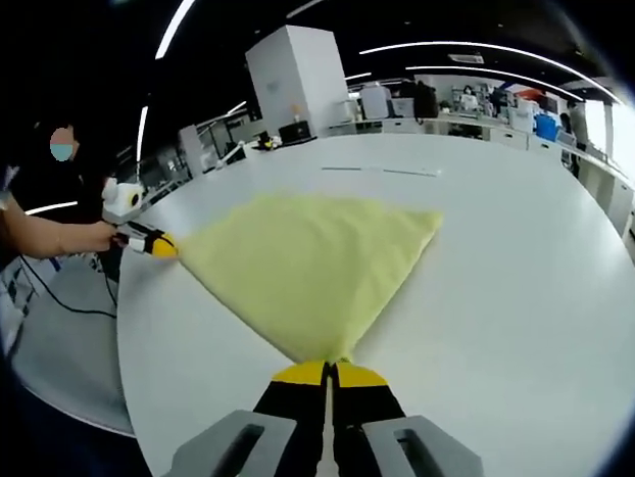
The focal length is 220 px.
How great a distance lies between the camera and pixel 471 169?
0.360 m

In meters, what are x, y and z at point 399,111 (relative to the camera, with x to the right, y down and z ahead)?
(0.863, -1.400, 1.937)

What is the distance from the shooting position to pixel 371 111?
84.56 inches

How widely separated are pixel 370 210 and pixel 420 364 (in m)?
0.195

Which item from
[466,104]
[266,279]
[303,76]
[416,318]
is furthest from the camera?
[466,104]

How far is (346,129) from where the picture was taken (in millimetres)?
2912

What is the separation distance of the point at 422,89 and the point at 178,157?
17.442 ft

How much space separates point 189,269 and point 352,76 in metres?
6.133

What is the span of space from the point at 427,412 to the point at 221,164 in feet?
5.414

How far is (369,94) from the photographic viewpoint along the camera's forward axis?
2.021m

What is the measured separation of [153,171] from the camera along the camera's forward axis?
13.365 feet

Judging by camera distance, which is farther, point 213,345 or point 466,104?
point 466,104

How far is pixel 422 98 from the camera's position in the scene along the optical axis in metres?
1.693

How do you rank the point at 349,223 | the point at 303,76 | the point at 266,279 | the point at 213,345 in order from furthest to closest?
the point at 303,76, the point at 349,223, the point at 266,279, the point at 213,345

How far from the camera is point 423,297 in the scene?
0.145 m

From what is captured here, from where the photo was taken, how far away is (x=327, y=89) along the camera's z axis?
2.701 meters

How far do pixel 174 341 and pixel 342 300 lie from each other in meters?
0.179

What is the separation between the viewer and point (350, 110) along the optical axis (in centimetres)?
235.9

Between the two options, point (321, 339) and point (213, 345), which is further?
point (213, 345)

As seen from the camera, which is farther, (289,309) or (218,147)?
(218,147)

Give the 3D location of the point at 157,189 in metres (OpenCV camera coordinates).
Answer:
(-3.892, -1.298, 4.139)

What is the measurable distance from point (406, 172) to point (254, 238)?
12.38 inches

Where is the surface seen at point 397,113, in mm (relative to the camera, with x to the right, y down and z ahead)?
(851, -1393, 1976)
